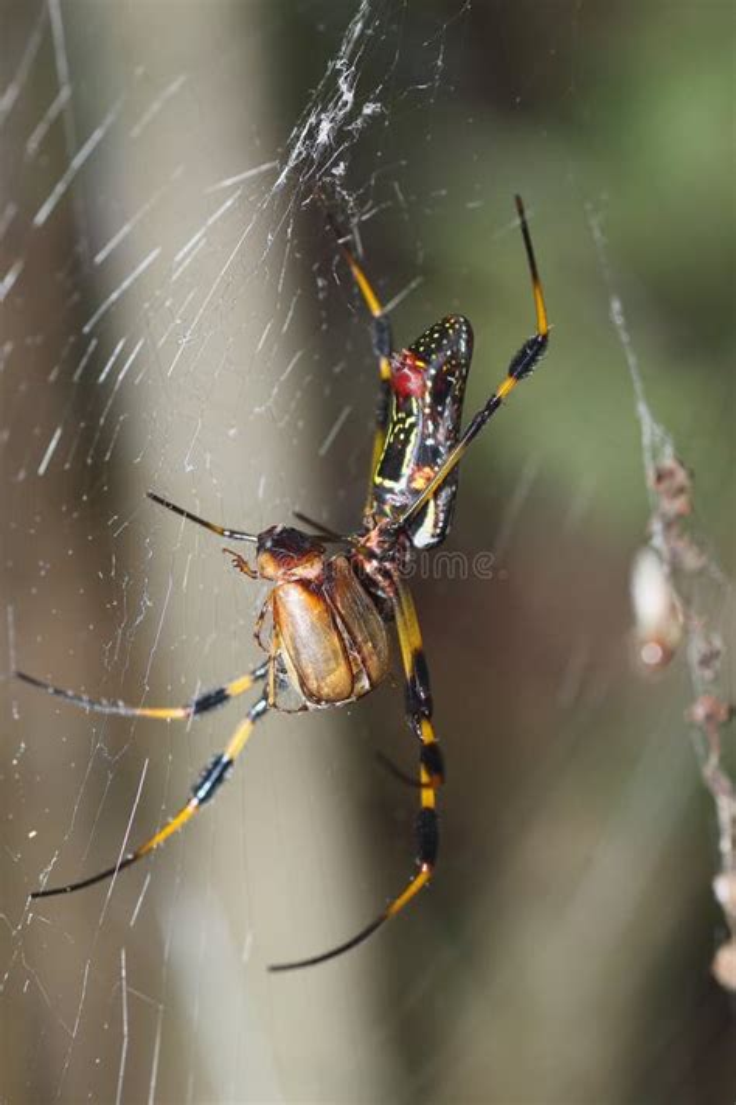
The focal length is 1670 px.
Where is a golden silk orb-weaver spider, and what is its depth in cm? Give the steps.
Position in the image: (353, 575)
Edge pixels: (272, 967), (520, 202)
Size in the image = √((520 − 272)² + (967 − 202)²) = 804 px
Real size ≈ 9.2 cm
Depth = focal length × real size / size in the image = 1670 × 9.2 / 804 = 19.1 cm
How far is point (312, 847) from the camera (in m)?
0.274
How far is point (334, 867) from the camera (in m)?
0.276
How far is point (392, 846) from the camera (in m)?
0.281
